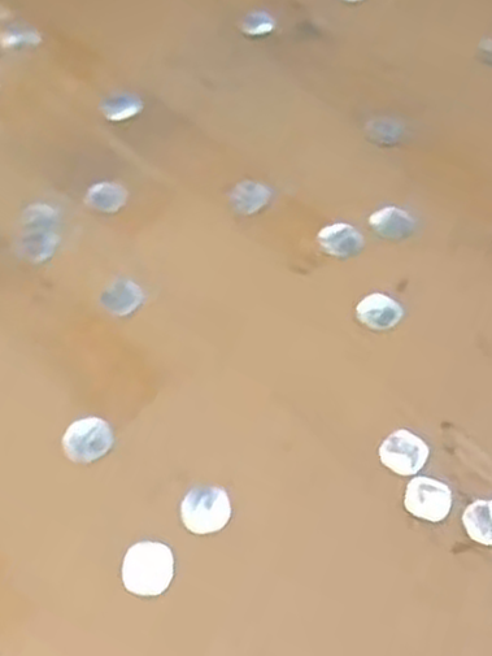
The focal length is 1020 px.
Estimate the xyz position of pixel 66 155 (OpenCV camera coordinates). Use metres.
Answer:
(-0.109, -0.104, 0.625)

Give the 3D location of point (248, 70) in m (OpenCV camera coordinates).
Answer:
(0.002, -0.166, 0.668)

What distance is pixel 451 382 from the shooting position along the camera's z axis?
0.542 m

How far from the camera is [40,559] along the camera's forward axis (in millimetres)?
478

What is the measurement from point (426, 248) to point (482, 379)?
0.088 metres

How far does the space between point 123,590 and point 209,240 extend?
211 millimetres

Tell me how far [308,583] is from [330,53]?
14.17 inches

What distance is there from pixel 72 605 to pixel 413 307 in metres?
0.242

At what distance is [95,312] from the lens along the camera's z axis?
55.5 cm

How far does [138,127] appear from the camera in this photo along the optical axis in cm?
63.9

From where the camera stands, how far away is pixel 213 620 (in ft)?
1.541

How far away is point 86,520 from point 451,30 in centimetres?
41.1

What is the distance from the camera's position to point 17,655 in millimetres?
453

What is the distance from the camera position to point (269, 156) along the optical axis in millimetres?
617

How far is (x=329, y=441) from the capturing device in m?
0.519

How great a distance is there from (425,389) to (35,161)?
27.1 cm

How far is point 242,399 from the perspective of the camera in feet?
1.727

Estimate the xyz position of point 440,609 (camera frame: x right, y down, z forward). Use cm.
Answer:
(9.1, 13.2, 47.4)
